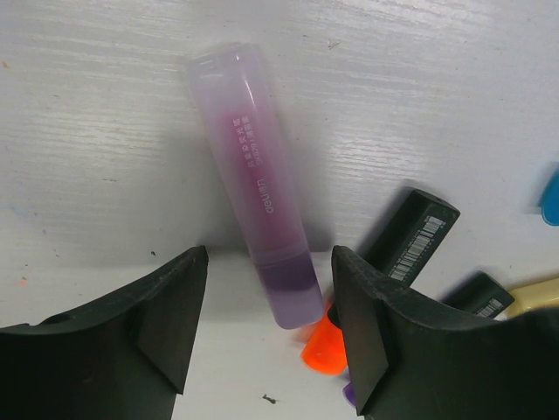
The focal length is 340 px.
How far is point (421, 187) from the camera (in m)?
0.143
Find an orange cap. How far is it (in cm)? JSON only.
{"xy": [323, 354], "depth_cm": 17.3}
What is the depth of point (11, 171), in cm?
12.4
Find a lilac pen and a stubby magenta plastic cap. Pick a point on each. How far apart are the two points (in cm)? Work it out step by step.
Lilac pen: pixel (230, 89), depth: about 11.4 cm
Stubby magenta plastic cap: pixel (288, 279), depth: about 14.2 cm
Gap in the image plane: about 7.1 cm
Depth gap = 14.2 - 11.4 = 2.8 cm
Distance = sqrt(gap in the image plane^2 + depth gap^2) = sqrt(7.1^2 + 2.8^2) = 7.6 cm
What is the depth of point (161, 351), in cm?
9.3
